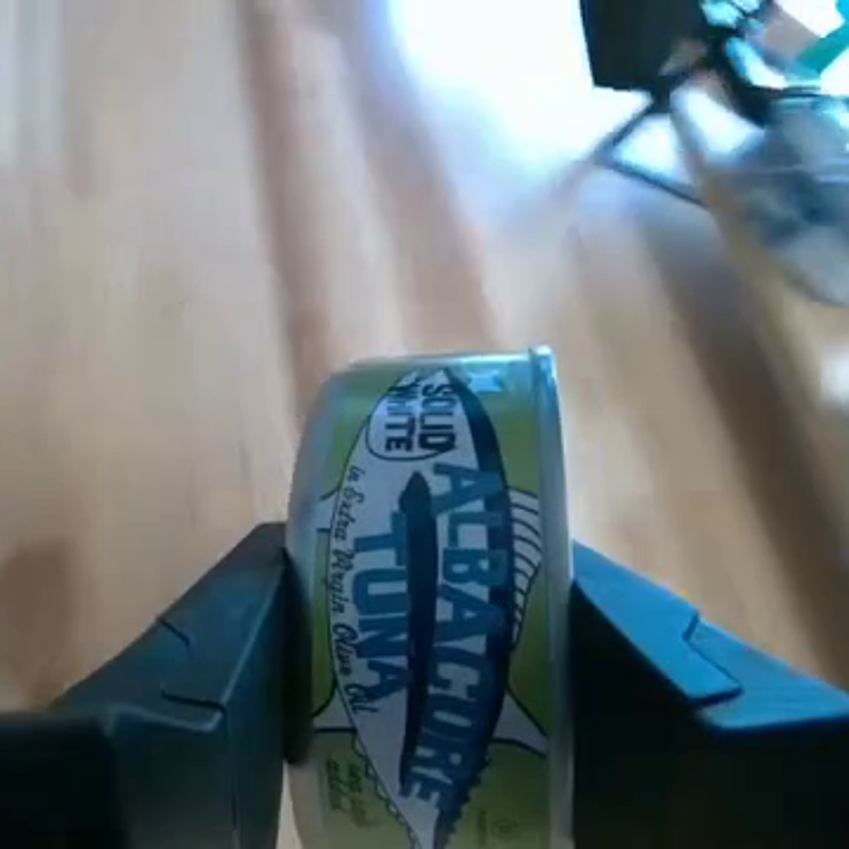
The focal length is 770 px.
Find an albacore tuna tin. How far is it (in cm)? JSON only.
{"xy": [428, 510], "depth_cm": 8.5}
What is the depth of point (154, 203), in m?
0.203
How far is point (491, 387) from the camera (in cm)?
9.0
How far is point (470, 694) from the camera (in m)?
0.081
